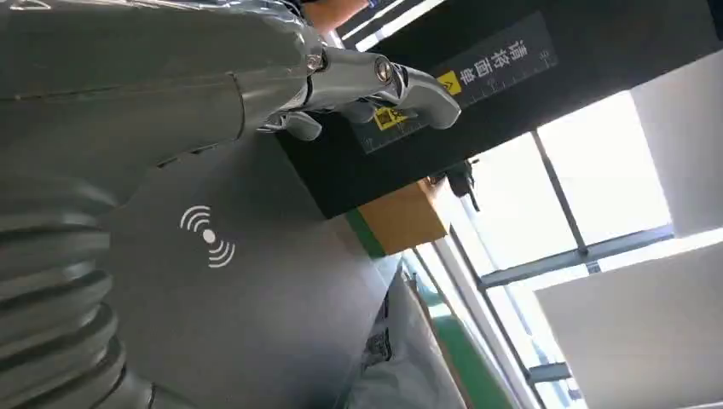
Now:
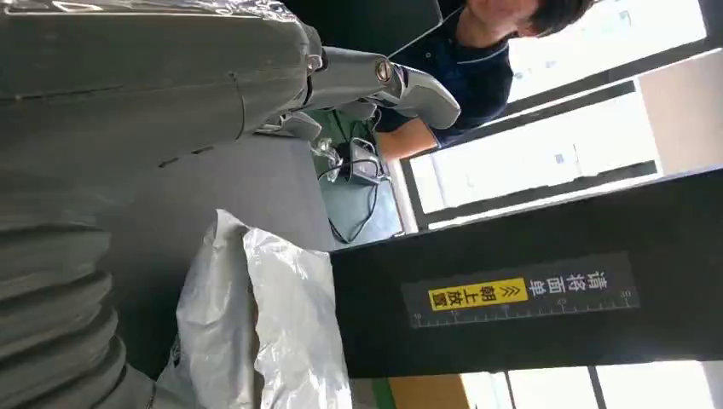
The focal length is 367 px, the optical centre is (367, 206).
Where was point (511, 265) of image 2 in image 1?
[440, 60]
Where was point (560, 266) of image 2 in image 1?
[483, 46]
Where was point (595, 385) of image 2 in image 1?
[567, 214]
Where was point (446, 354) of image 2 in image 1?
[401, 167]
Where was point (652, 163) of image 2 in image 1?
out of view
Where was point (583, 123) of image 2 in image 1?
out of view
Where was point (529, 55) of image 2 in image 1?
out of view
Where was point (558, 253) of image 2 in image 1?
[479, 34]
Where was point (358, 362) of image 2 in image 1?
[328, 202]
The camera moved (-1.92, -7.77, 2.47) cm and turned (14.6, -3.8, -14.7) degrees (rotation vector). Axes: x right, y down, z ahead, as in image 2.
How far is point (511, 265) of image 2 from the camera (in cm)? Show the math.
In image 1: (440, 60)
Lens distortion: small
Corrected for the turn = (440, 60) rotated by (-14.6, 3.8, 14.7) degrees = (482, 183)
Parallax in y = 183 - 265 = -82 px
Pixels from centre = 183 - 206 = -23 px
Depth = (focal length · move down - pixels from centre · move ahead) / parallax = (367 · (-7.77) - (-23) · 2.47) / (-82) = (-2851.59 - (-56.81)) / (-82) = -2794.78 / (-82) = 34.1 cm
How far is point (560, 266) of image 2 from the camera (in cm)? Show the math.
In image 1: (483, 46)
Lens distortion: small
Corrected for the turn = (483, 46) rotated by (-14.6, 3.8, 14.7) degrees = (526, 180)
Parallax in y = 180 - 266 = -86 px
Pixels from centre = 180 - 206 = -26 px
Depth = (focal length · move down - pixels from centre · move ahead) / parallax = (367 · (-7.77) - (-26) · 2.47) / (-86) = (-2851.59 - (-64.22)) / (-86) = -2787.37 / (-86) = 32.4 cm
